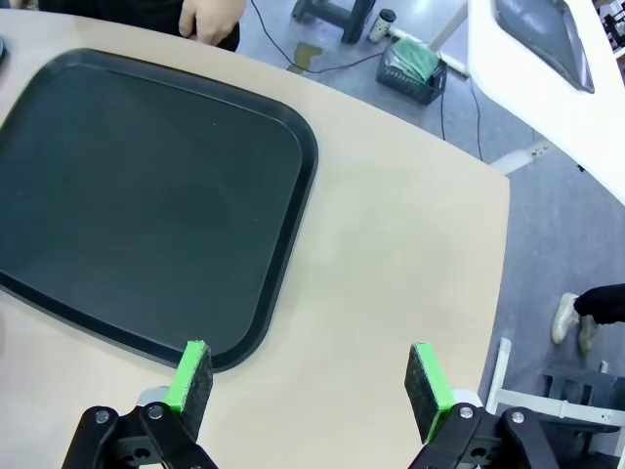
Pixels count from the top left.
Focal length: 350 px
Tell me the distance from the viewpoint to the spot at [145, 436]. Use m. 0.079 metres.
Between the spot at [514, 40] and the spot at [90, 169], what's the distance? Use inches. 27.2 inches.
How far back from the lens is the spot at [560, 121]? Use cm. 48.5 centimetres.
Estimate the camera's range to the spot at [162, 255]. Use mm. 291 millimetres.
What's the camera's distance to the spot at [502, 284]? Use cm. 140.1 centimetres.
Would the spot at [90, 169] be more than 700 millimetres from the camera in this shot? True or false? False.
